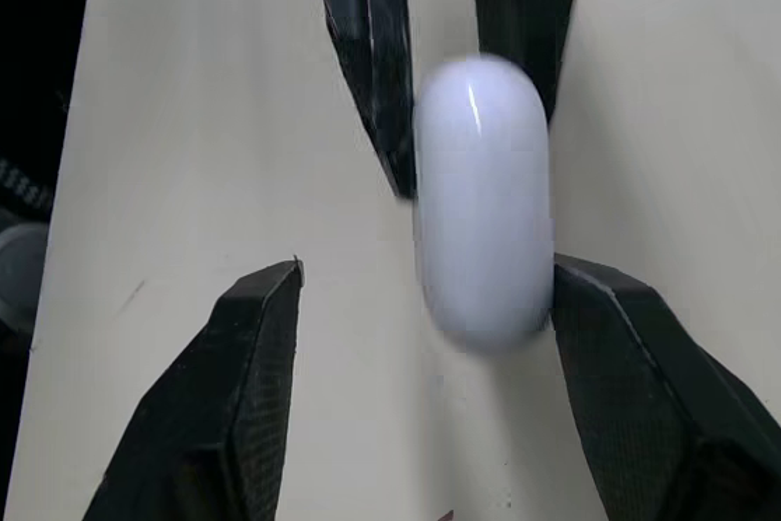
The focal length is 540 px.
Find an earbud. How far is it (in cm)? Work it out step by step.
Position in the image: (483, 228)
Edges: (474, 56), (489, 351)
Size in the image = sqrt((489 - 474)^2 + (351 - 56)^2) = 295 px
Physical size: about 4.9 cm
Distance = focal length * physical size / size in the image = 540 * 4.9 / 295 = 9.0 cm
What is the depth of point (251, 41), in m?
0.274
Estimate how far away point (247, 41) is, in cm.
27.4
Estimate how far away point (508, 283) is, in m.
0.087
